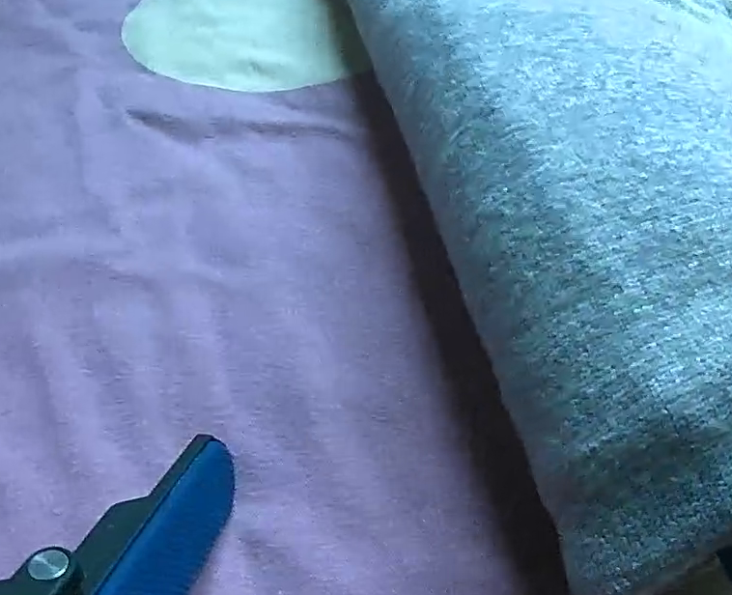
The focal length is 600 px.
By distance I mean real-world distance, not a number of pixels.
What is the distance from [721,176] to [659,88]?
0.114 ft

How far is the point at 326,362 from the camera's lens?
0.13 metres

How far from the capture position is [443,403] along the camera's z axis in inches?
5.06

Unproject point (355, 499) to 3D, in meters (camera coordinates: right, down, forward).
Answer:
(-0.003, 0.040, 0.114)

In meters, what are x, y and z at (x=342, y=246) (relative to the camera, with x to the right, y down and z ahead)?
(-0.006, -0.013, 0.153)

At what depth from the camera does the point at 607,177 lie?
0.11 metres

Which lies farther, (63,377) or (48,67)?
(48,67)

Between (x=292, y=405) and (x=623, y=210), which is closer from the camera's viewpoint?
(x=623, y=210)

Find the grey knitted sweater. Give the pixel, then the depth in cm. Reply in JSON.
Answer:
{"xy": [639, 234], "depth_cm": 10.1}

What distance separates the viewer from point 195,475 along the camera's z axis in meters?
0.10

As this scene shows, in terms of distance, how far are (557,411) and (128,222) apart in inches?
4.64

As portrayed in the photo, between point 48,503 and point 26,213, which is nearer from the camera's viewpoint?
point 48,503

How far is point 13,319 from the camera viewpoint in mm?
128

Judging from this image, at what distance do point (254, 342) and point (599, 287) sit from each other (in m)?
0.08

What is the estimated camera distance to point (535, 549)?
0.11 meters

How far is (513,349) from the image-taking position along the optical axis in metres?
0.11

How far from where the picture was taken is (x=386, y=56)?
0.536ft

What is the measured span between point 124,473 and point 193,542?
0.03 m
